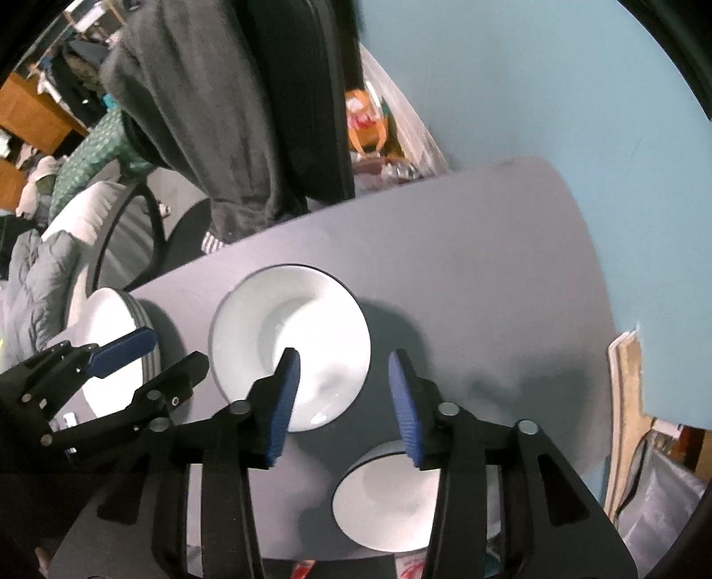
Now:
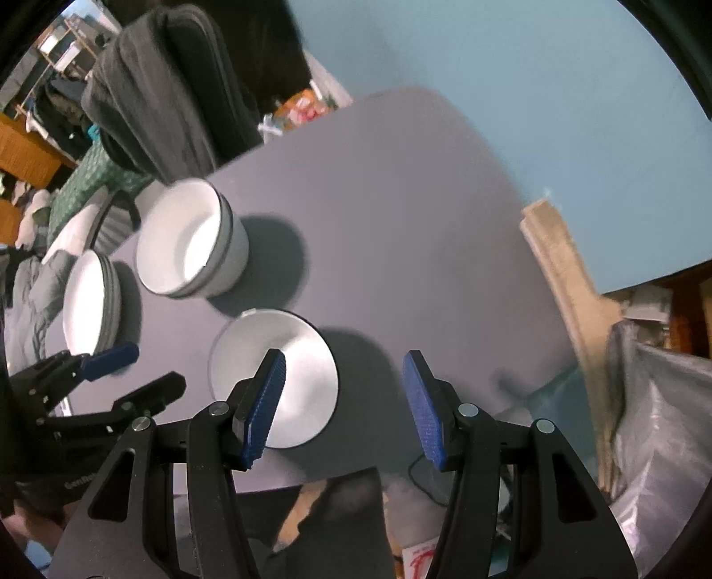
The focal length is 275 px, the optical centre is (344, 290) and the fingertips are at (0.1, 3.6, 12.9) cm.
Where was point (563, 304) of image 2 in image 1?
[618, 421]
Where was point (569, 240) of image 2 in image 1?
[639, 372]
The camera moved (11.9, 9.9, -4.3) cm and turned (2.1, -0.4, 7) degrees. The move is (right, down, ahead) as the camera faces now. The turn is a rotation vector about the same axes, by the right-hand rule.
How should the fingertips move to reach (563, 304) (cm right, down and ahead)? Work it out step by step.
Same point in image 1: (618, 421)
Lens distortion: too large to triangulate
Depth: about 19.6 cm
Right of the camera: about 20.5 cm
Down from the camera: about 1.3 cm
Offset = (right, down, depth) - fingertips = (20.5, 1.3, 19.6) - (0.1, 3.6, 12.9) = (20.4, -2.3, 6.7) cm
Between the fingers? no
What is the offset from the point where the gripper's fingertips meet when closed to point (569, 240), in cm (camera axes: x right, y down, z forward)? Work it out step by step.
Same point in image 1: (639, 372)
Lens distortion: too large to triangulate
Depth: about 18.5 cm
Right of the camera: about 20.5 cm
Down from the camera: about -4.5 cm
Offset = (right, down, depth) - fingertips = (20.5, -4.5, 18.5) - (0.1, 3.6, 12.9) = (20.4, -8.1, 5.6) cm
Between the fingers? no
